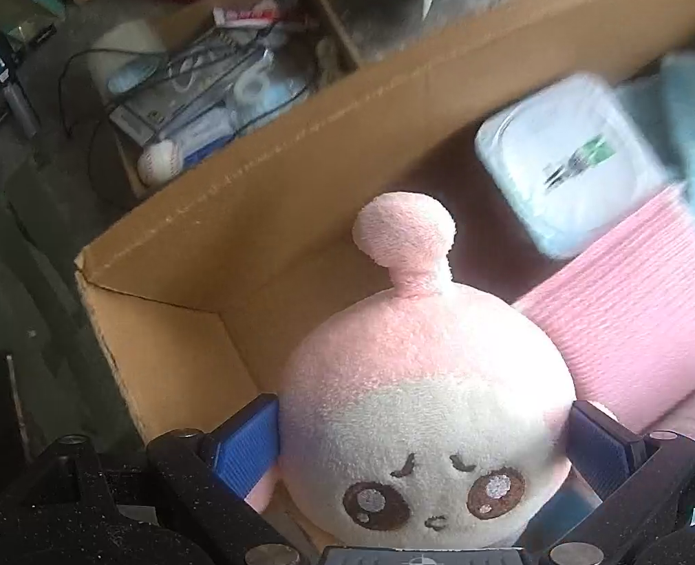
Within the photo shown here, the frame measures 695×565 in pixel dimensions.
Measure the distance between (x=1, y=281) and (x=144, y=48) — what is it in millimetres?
318

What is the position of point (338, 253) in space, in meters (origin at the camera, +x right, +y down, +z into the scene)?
(-0.004, -0.013, 0.237)

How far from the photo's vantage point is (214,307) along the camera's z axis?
0.743ft

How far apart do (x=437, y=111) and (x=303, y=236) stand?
74 millimetres

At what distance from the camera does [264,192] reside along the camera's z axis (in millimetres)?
156

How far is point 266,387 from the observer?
236 millimetres

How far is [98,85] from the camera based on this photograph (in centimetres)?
55.7

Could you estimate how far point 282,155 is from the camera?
0.142m

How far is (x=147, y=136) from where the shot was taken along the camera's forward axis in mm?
556

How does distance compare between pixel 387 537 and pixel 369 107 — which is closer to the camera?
pixel 387 537

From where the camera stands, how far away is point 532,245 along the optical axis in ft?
0.585

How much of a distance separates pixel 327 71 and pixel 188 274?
51.0cm

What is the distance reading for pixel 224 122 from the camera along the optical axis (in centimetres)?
61.5

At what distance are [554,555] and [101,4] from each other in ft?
3.079

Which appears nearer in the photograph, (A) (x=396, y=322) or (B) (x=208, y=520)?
(B) (x=208, y=520)

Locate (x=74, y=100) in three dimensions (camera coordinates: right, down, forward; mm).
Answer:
(-435, -277, 690)

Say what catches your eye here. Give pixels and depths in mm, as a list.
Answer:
- open cardboard box (560, 35): 147 mm

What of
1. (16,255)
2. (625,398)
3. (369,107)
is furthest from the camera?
(16,255)
